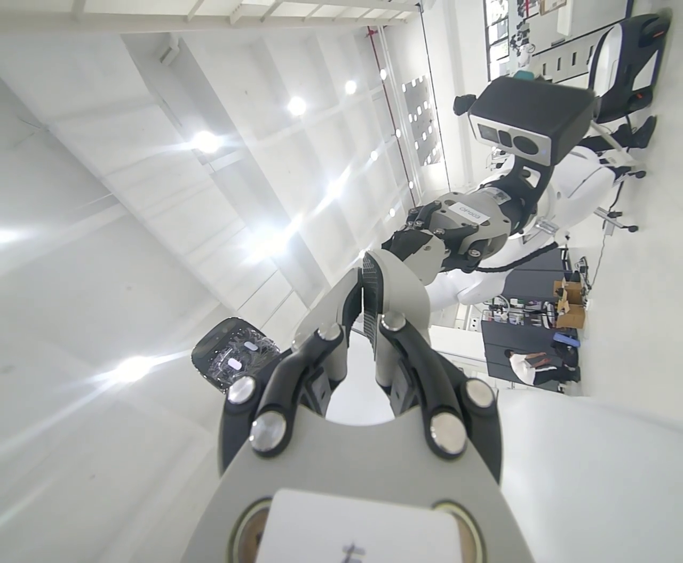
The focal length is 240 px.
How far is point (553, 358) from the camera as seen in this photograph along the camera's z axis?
13.748 ft

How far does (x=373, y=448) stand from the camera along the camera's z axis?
0.055 m

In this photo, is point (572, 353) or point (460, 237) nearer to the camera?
point (460, 237)

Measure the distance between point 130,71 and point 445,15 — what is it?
21.583 ft

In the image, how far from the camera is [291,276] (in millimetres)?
5565

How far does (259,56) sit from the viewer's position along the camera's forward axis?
4.489 metres

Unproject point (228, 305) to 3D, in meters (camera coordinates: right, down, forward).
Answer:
(-2.571, 0.804, 4.542)

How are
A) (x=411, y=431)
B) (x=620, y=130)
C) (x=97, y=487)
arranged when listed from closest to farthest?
(x=411, y=431)
(x=620, y=130)
(x=97, y=487)

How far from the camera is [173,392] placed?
3.885 m

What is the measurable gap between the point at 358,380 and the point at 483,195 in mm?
330

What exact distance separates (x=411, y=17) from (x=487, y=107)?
8.606m

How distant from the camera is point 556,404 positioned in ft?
0.950

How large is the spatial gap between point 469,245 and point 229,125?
17.493 feet

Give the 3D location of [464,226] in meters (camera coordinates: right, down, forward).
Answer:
(0.092, -0.033, 0.214)

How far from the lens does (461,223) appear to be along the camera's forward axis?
0.717 ft

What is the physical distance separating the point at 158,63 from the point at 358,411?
18.047ft

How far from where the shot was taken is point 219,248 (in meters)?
4.278

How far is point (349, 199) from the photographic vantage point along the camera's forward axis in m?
6.329

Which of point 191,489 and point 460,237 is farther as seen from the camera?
point 191,489

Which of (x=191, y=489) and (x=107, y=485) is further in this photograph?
(x=191, y=489)

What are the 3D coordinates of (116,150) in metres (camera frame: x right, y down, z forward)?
(-3.255, -1.498, 3.146)

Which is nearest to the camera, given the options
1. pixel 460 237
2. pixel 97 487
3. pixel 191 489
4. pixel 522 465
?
pixel 460 237

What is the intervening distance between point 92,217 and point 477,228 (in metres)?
4.878
